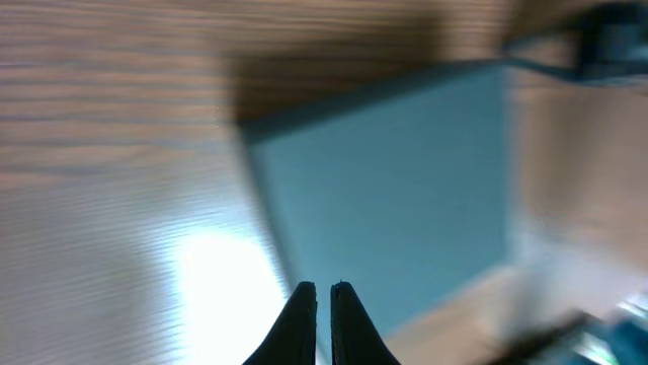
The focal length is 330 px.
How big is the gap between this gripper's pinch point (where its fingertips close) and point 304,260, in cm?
11.8

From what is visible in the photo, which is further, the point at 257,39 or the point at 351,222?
the point at 257,39

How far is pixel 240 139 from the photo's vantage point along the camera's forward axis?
25.8 centimetres

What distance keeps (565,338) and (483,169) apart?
1.634ft

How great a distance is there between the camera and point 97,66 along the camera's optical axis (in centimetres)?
20.9

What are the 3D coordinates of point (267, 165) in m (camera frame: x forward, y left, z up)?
(0.187, 0.033, 0.010)

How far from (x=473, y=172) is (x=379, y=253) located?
9.9cm

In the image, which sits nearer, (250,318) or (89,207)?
(89,207)

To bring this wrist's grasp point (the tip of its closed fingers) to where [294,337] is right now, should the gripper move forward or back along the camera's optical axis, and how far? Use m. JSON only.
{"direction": "back", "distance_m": 0.032}

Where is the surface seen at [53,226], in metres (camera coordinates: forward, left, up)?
(0.220, 0.185, -0.029)

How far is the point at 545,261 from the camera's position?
1.602 feet

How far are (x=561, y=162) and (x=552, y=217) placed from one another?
8.1 cm

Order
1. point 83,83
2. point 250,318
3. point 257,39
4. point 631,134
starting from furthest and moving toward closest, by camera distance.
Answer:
point 631,134
point 250,318
point 257,39
point 83,83

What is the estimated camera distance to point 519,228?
0.443 metres

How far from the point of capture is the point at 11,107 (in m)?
0.197

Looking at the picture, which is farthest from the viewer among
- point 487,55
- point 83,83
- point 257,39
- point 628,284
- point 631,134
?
point 628,284

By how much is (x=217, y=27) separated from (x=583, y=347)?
762 mm

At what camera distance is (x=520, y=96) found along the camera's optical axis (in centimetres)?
38.1

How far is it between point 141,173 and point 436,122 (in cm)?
21.3

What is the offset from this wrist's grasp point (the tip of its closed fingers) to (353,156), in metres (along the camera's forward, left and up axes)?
(0.113, -0.018, 0.050)

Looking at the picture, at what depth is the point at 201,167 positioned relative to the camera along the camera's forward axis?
251 millimetres

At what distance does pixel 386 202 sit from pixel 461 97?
9.4 cm

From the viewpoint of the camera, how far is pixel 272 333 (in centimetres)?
6.4

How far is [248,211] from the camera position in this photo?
276 mm

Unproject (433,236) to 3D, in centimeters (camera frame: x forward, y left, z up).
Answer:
(25.5, -8.3, -4.2)

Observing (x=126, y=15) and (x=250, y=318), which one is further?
(x=250, y=318)

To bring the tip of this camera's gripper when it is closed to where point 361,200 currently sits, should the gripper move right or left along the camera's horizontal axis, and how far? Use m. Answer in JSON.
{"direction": "right", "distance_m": 0.024}
